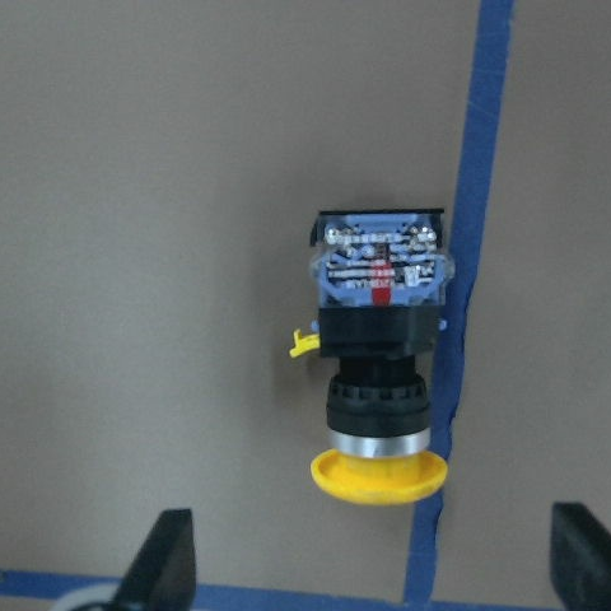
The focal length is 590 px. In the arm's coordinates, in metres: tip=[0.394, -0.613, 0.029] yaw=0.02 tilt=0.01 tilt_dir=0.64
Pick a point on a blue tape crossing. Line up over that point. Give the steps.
Blue tape crossing: at (488, 79)
Going straight down, the gripper lands at: (361, 477)
Error right in the image ≈ 0.038 m
Error up in the image ≈ 0.121 m
Image right, in the arm's axes = (cos(yaw), sin(yaw)) = (cos(0.02), sin(0.02)) = (1.000, 0.020)
Image up, in the arm's axes = (-sin(yaw), cos(yaw)) = (-0.020, 1.000)
Move = error right × image right + error up × image up = 0.038 × (1.000, 0.020) + 0.121 × (-0.020, 1.000) = (0.036, 0.122) m
Goal = tip + move = (0.394, -0.613) + (0.036, 0.122) = (0.430, -0.491) m
Distance to move = √(0.036² + 0.122²) = 0.127 m
Already lined up (within 0.02 m)? 0.127 ≥ 0.02, so no
